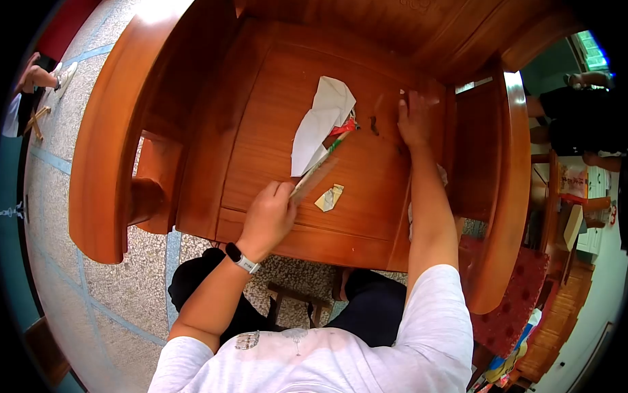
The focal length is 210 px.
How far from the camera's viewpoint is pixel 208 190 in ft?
1.25

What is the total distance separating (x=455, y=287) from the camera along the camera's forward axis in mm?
205

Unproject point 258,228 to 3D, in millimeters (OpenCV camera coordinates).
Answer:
(-88, 50, 319)

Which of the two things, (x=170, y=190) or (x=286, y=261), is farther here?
(x=286, y=261)

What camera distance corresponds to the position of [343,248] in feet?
1.41

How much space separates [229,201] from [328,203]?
194 millimetres

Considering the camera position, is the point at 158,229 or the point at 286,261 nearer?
the point at 158,229

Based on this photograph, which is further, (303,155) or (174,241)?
(174,241)

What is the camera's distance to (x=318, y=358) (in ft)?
0.65

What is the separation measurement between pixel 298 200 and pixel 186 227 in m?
0.24

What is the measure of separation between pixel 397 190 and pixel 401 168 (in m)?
0.05

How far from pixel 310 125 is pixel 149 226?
1.276ft

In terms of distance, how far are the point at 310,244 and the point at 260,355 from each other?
0.810 ft

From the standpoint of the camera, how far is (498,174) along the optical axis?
28.4 cm

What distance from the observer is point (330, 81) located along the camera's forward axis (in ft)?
1.27

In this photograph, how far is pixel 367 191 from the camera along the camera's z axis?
430mm

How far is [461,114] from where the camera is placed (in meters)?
0.41

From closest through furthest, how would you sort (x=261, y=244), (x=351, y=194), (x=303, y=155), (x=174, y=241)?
(x=261, y=244), (x=303, y=155), (x=351, y=194), (x=174, y=241)

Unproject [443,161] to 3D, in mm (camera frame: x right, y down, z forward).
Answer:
(324, -90, 450)

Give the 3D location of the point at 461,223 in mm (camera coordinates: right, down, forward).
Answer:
(389, 70, 451)

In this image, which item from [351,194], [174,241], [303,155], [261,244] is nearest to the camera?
[261,244]

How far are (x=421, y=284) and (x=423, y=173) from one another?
0.698ft

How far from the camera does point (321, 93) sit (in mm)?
390
